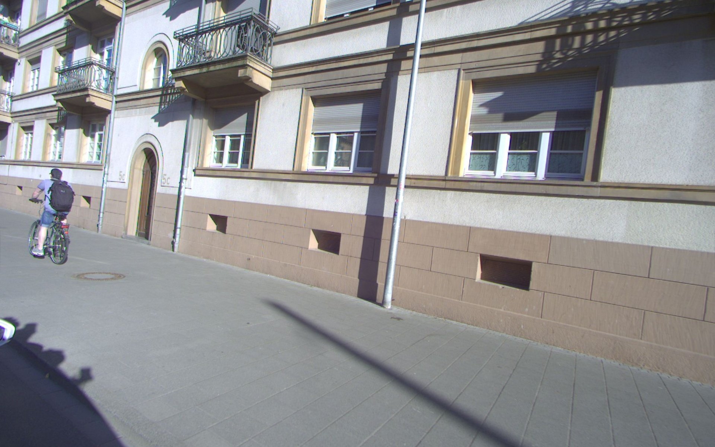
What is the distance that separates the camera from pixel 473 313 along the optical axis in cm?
604

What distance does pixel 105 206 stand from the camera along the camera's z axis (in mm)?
12993

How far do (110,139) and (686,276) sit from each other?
1574cm

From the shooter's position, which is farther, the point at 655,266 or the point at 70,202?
the point at 70,202

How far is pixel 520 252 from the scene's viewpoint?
225 inches

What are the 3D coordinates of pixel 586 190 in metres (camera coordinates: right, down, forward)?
(3.26, -0.60, 5.27)

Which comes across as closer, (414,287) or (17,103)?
(414,287)

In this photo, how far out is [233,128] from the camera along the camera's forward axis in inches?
386

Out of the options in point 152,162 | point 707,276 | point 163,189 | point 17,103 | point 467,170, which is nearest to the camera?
point 707,276

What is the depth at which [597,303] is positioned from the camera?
5.16 meters

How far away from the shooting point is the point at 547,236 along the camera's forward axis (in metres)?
5.52

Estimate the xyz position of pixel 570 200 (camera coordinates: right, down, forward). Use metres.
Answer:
(3.12, -0.47, 5.42)

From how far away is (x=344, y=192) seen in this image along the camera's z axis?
7601 millimetres

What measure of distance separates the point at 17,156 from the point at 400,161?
69.4 ft

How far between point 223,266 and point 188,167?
3313 millimetres

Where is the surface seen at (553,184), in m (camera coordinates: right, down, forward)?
(2.91, -0.71, 5.48)

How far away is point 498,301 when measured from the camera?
19.2 feet

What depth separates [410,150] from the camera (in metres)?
6.80

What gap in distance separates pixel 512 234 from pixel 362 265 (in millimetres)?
2829

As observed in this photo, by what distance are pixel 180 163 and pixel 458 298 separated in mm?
8728

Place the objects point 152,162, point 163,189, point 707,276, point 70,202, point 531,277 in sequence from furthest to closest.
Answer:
point 152,162 > point 163,189 > point 70,202 > point 531,277 > point 707,276

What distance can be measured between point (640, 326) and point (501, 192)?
100 inches

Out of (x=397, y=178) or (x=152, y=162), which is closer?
(x=397, y=178)
